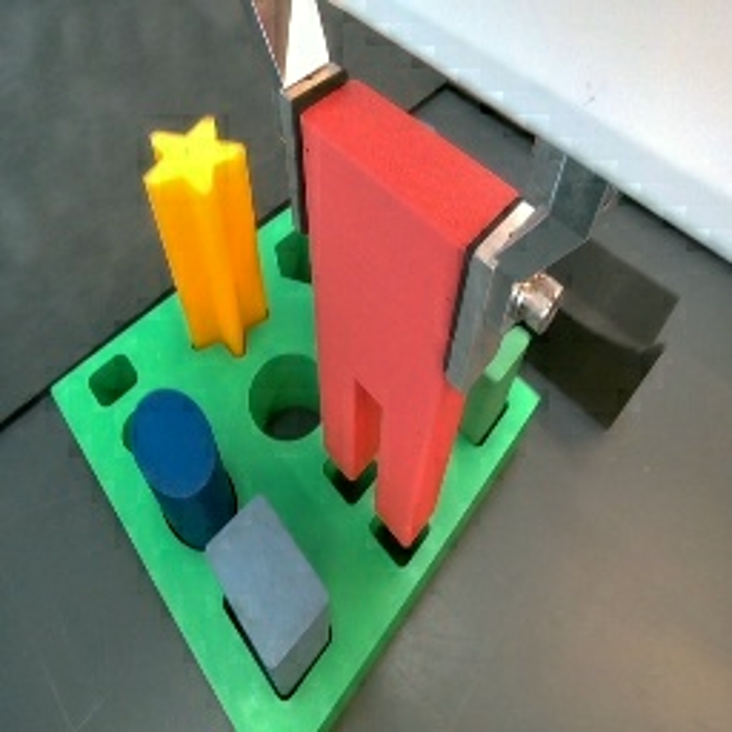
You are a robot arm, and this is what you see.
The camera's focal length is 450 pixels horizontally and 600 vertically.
What's the additional depth of pixel (x=373, y=601) compared with pixel (x=484, y=52) in inches? Just the number.
6.3

Which of these is closer to the viewer: pixel (x=201, y=599) or pixel (x=599, y=150)?
pixel (x=599, y=150)

please estimate depth for pixel (x=556, y=416)
Report lengths in inches. Just the number.
13.9

In terms of distance to the camera, which is greater: pixel (x=130, y=587) or pixel (x=424, y=390)?
pixel (x=130, y=587)

Checking: how far is pixel (x=424, y=390) from pixel (x=599, y=150) in inches? Just the number.
3.7

